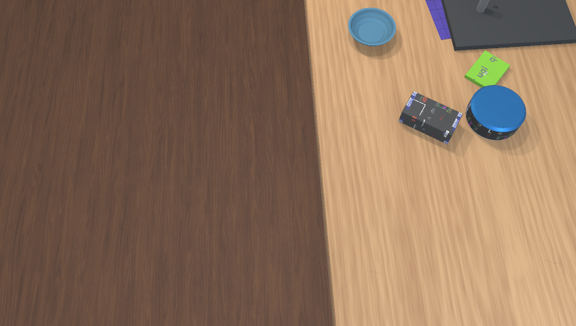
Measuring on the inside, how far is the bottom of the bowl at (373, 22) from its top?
1.7 cm

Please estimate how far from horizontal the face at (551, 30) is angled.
0 deg

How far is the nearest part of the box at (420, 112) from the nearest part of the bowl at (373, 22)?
10.5 cm

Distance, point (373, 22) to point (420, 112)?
20.4 cm

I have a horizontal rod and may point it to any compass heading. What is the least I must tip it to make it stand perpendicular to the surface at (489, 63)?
90 deg

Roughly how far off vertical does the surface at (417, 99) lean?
90 deg

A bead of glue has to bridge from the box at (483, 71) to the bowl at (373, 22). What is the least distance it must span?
13.5 cm

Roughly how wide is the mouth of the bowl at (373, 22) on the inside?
7.3 cm

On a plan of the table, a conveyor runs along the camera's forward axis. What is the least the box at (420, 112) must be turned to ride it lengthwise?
61 deg

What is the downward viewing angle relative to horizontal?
64 deg

